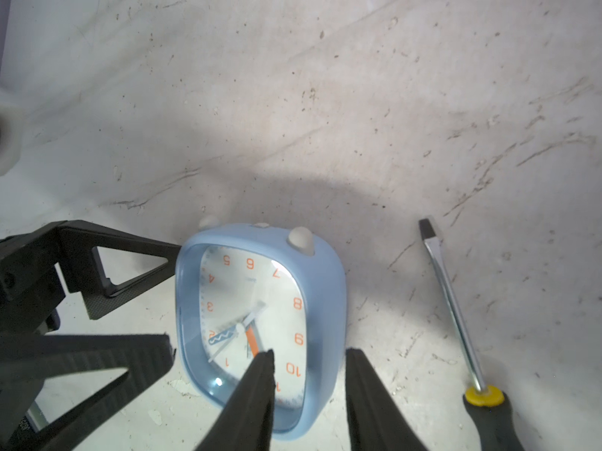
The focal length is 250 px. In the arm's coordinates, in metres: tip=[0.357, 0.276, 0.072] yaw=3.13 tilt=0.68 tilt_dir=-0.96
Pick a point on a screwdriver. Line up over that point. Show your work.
Screwdriver: pixel (488, 404)
Going straight down, the gripper lands at: (315, 356)
Offset right in the picture ≈ 0.062 m
Offset up in the picture ≈ -0.019 m
Picture right, in the arm's axes = (cos(yaw), sin(yaw)) = (cos(3.13), sin(3.13)) = (-1.000, 0.012)
Picture up, in the arm's axes = (-sin(yaw), cos(yaw)) = (-0.012, -1.000)
Move = offset right × picture right + offset up × picture up = 0.062 × (-1.000, 0.012) + (-0.019) × (-0.012, -1.000) = (-0.062, 0.020) m
Target = tip + move = (0.357, 0.276) + (-0.062, 0.020) = (0.295, 0.296) m
Distance to move = √((-0.062)² + 0.020²) = 0.065 m
Lined up to begin with (within 0.02 m)? 0.065 ≥ 0.02, so no
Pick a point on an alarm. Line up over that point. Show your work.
Alarm: pixel (259, 276)
Going straight down, the gripper lands at: (315, 356)
Offset right in the picture ≈ -0.036 m
Offset up in the picture ≈ 0.027 m
Picture right, in the arm's axes = (cos(yaw), sin(yaw)) = (cos(3.13), sin(3.13)) = (-1.000, 0.012)
Picture up, in the arm's axes = (-sin(yaw), cos(yaw)) = (-0.012, -1.000)
Move = offset right × picture right + offset up × picture up = -0.036 × (-1.000, 0.012) + 0.027 × (-0.012, -1.000) = (0.036, -0.027) m
Target = tip + move = (0.357, 0.276) + (0.036, -0.027) = (0.393, 0.249) m
Distance to move = √(0.036² + (-0.027)²) = 0.045 m
Lined up to begin with (within 0.02 m)? 0.045 ≥ 0.02, so no
